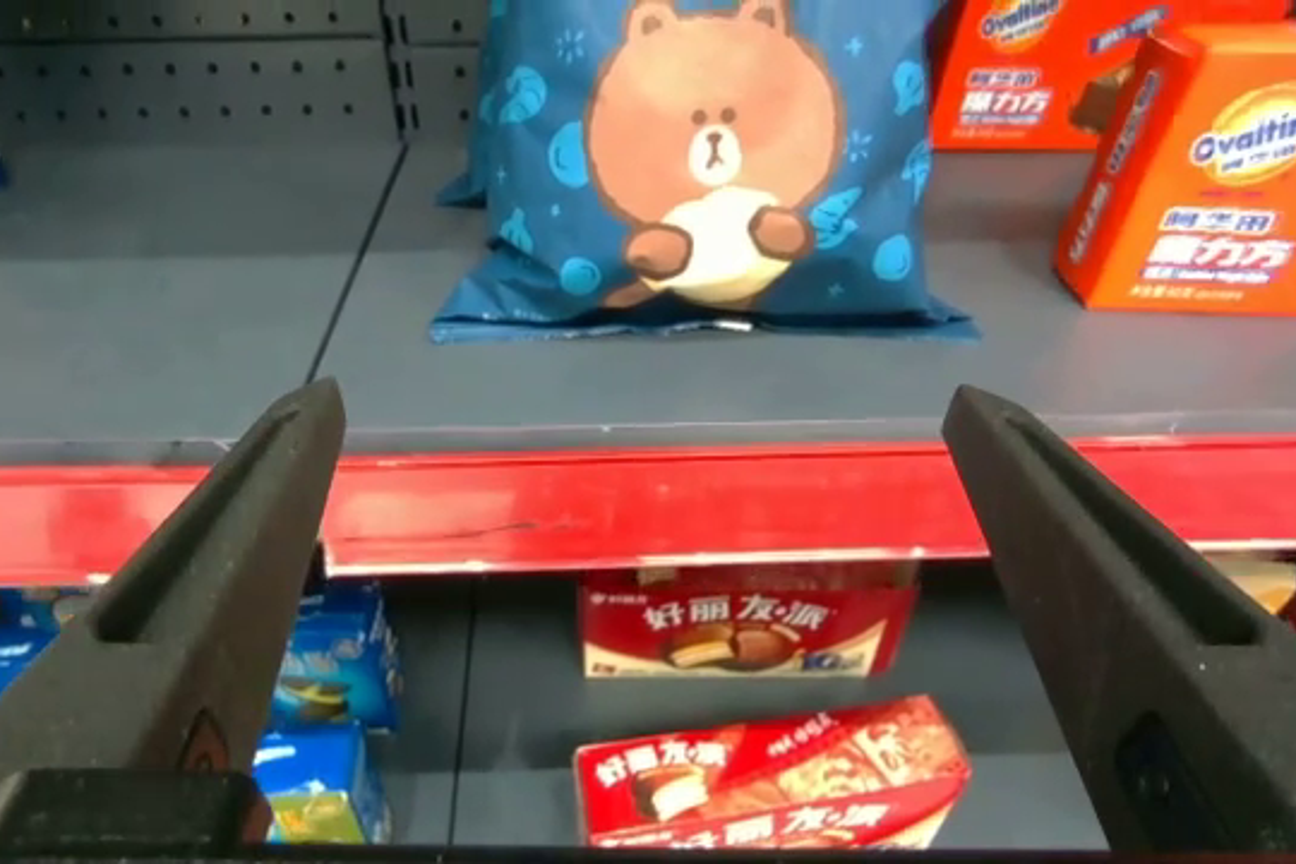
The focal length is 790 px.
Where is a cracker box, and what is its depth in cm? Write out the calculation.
Location: (834, 778)
Edges: (584, 822), (968, 765)
Size in the image = √((968 - 584)² + (822 - 765)²) = 388 px
True size ≈ 24.5 cm
Distance = focal length · true size / size in the image = 790 · 24.5 / 388 = 49.9 cm
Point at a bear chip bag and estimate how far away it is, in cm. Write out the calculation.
Location: (711, 154)
Edges: (491, 171), (930, 167)
Size in the image = √((930 - 491)² + (171 - 167)²) = 439 px
True size ≈ 15.8 cm
Distance = focal length · true size / size in the image = 790 · 15.8 / 439 = 28.4 cm
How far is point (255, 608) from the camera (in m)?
0.091
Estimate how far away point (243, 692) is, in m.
0.087
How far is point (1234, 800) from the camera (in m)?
0.067
